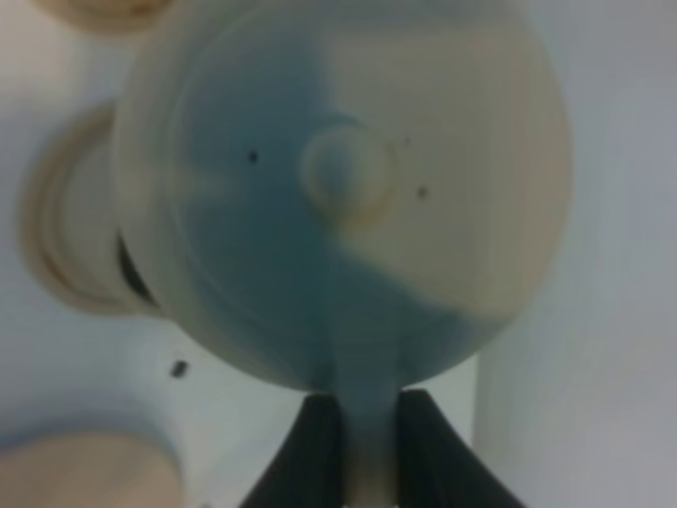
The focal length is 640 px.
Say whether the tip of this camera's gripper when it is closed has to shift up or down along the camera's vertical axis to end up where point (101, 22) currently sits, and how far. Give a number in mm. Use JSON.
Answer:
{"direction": "up", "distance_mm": 99}

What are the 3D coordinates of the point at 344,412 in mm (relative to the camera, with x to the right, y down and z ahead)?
(1, 26, 107)

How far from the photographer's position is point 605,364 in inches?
15.01

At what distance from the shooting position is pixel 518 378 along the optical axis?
431 mm

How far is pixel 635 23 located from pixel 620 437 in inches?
9.18

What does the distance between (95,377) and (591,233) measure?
0.900 feet

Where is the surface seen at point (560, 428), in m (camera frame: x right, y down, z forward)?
(0.143, 0.109, 0.413)

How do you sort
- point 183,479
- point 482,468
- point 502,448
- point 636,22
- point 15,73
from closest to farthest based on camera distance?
1. point 482,468
2. point 15,73
3. point 183,479
4. point 636,22
5. point 502,448

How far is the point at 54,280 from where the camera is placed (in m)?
0.200

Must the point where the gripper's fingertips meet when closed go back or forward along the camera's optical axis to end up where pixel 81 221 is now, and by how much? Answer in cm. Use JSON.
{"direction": "forward", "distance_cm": 6.8}

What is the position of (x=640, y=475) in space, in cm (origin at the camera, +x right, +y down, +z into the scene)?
(17.9, 12.8, 37.9)

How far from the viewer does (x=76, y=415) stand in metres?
0.221

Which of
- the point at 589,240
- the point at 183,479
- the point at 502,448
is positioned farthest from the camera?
the point at 502,448

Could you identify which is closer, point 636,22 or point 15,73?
point 15,73

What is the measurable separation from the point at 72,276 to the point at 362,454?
132 millimetres

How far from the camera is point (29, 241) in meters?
0.192

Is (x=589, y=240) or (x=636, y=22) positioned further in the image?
(x=589, y=240)

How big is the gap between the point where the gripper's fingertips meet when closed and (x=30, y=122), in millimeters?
132

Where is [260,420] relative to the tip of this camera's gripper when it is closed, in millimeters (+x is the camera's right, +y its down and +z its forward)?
(-39, 42, 166)

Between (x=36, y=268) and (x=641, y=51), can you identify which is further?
(x=641, y=51)

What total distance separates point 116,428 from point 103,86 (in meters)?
0.121

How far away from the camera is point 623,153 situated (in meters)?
0.338

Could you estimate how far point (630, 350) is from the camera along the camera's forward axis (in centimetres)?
36.8

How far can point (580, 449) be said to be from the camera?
0.404m

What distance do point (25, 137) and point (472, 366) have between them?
29.8 cm

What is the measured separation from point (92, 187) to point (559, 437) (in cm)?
34.2

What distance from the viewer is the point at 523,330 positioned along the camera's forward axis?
0.419m
